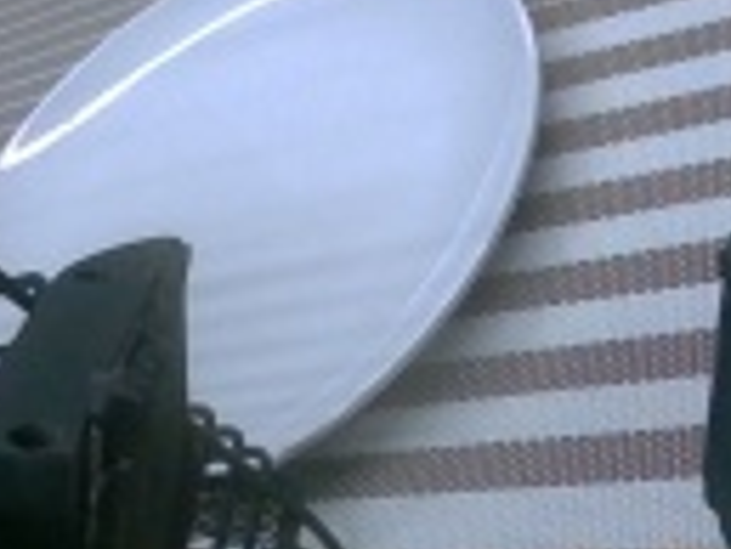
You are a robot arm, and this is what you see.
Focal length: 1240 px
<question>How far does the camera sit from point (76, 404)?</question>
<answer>Around 7.5 cm.</answer>
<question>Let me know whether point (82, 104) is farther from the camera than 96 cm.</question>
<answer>No.</answer>
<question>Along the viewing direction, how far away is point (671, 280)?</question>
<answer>That's 27.1 cm.</answer>
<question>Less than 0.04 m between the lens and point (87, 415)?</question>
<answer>No.</answer>
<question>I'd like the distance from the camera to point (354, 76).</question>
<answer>I'd say 35.9 cm.</answer>
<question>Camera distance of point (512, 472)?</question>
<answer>Its depth is about 26.3 cm.</answer>
